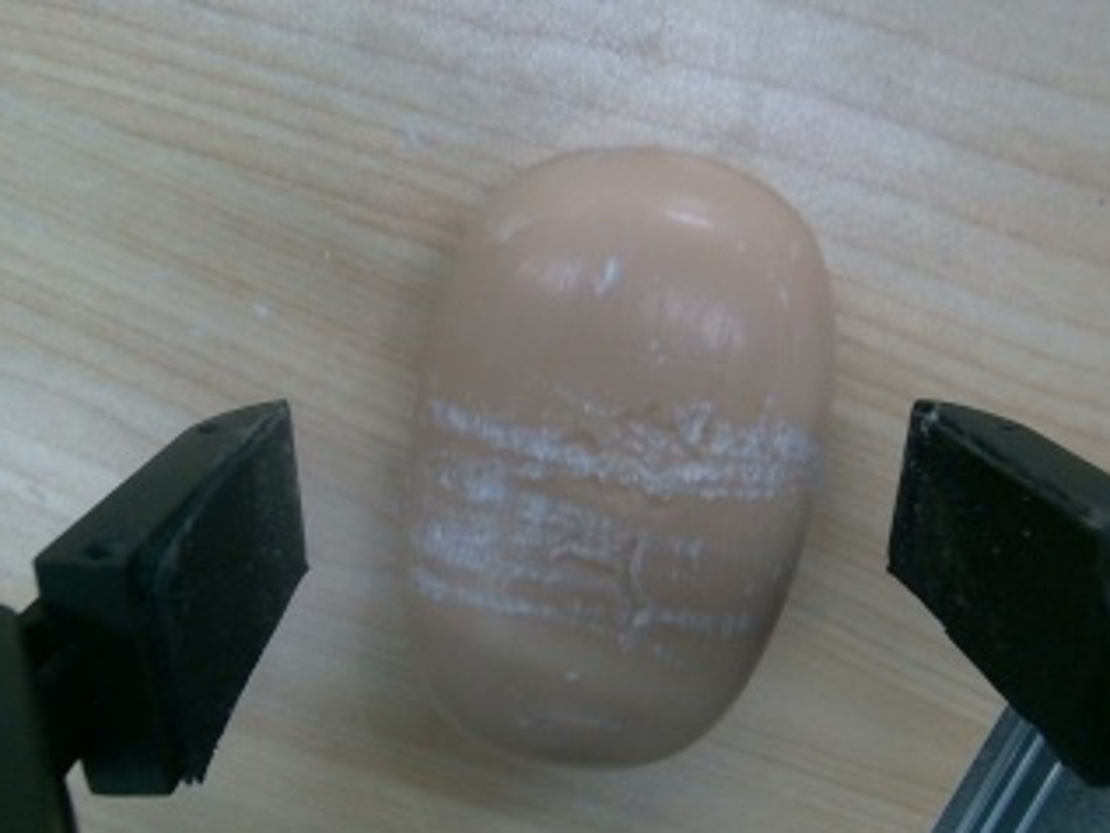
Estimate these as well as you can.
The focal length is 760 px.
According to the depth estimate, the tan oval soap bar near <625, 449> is 10 centimeters from the camera.
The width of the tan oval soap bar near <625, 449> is 5 centimeters.
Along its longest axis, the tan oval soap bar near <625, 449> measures 8 centimeters.
